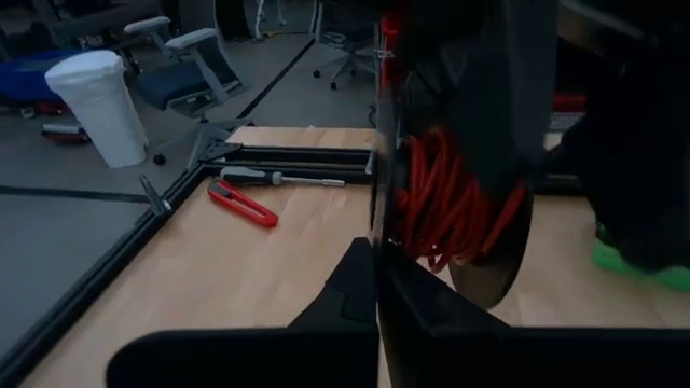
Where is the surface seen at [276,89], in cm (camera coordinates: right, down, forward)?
(-62.3, -94.3, 306.7)

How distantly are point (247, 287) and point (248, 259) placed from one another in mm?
45

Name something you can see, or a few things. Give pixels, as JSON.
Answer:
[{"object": "red wire", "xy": [453, 205]}]

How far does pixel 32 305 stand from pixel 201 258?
1.515 metres

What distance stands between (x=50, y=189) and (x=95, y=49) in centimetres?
153.0

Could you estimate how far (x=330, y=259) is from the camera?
0.426m

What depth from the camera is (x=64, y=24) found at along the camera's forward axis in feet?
8.585

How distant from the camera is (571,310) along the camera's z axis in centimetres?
34.4

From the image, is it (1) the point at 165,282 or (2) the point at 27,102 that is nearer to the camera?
(1) the point at 165,282

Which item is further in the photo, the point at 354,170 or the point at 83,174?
the point at 83,174

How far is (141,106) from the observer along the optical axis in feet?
9.574

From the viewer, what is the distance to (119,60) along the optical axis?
2.022 metres

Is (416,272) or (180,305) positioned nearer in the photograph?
(416,272)

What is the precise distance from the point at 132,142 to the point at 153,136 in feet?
0.944

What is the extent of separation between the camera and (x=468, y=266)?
0.111m

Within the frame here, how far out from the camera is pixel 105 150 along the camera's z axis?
2.197 m

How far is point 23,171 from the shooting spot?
2320mm

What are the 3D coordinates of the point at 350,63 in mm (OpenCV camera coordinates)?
(32, -1198, 3113)
